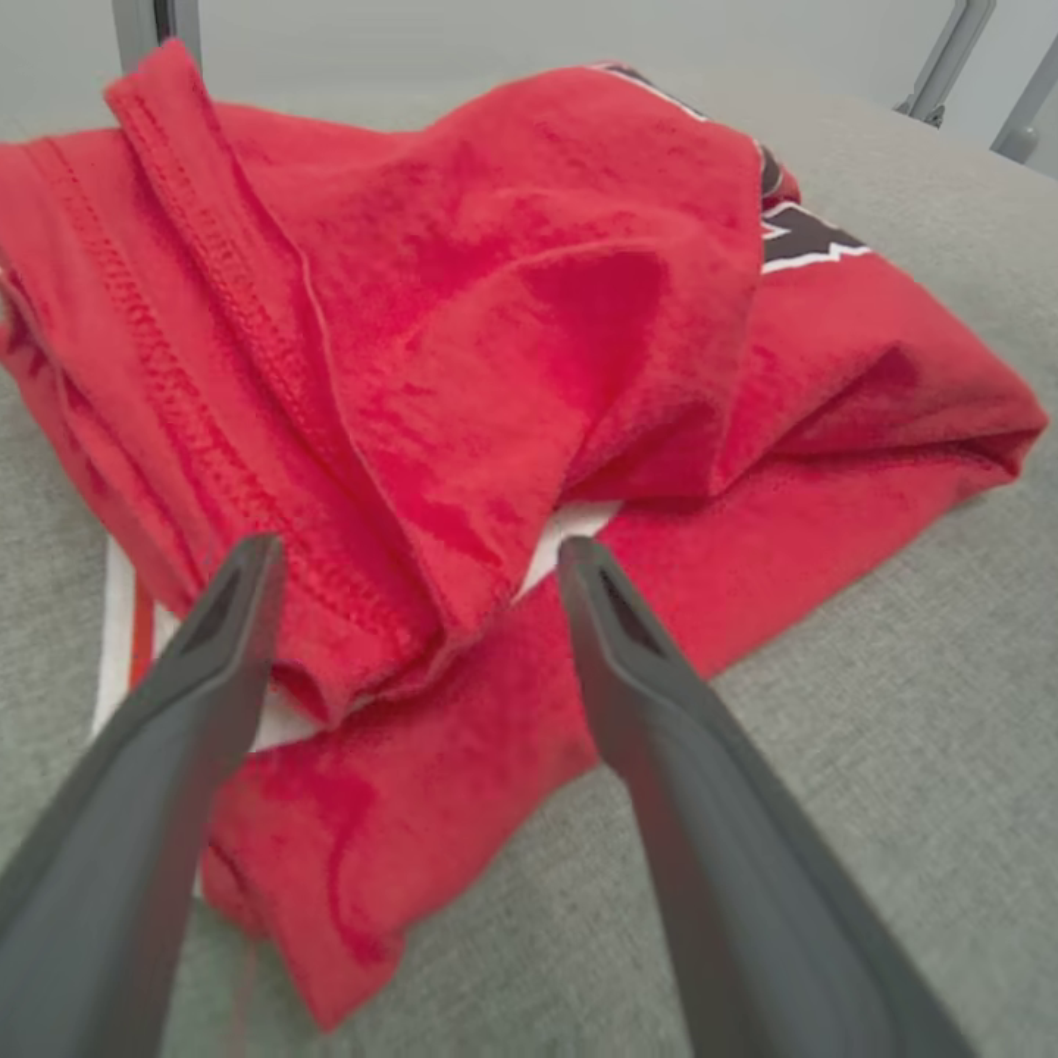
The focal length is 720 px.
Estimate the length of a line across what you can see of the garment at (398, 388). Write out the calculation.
Actual span ≈ 17.1 cm
Edge pixels: (103, 627), (725, 126)
Span in pixels = sqrt((725 - 103)^2 + (627 - 126)^2) = 799 px
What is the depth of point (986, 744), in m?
0.145
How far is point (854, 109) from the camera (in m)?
0.422
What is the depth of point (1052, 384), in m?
0.237
